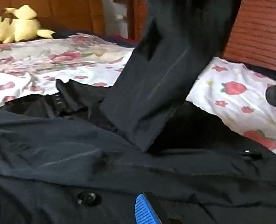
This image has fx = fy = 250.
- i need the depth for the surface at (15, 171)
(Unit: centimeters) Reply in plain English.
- In camera coordinates, the surface at (15, 171) has a depth of 25.5 centimeters.
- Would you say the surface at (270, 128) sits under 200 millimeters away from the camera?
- no
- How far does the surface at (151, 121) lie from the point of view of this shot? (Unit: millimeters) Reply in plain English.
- The camera is separated from the surface at (151, 121) by 290 millimeters.
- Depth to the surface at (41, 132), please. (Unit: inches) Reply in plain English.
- Relative to the camera, the surface at (41, 132) sits at a depth of 13.7 inches.
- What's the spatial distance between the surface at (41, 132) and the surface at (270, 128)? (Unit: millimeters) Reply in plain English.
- distance from the surface at (41, 132) to the surface at (270, 128) is roughly 398 millimeters
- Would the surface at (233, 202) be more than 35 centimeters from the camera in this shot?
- no
